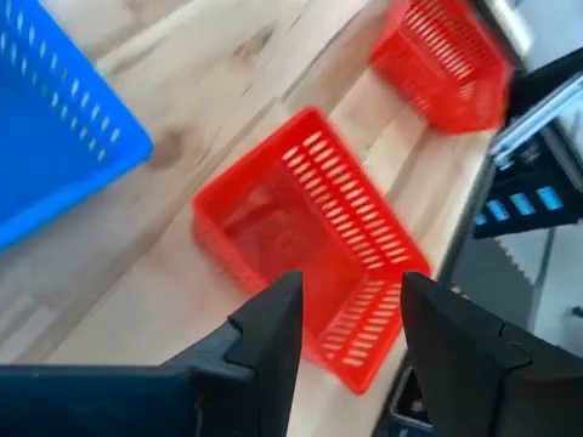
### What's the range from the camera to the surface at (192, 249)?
around 25.9 cm

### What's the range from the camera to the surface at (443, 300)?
around 8.2 cm

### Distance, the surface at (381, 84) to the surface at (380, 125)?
around 4.8 cm

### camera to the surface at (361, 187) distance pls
around 27.4 cm

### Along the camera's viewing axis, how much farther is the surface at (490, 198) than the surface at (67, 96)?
around 41.5 cm

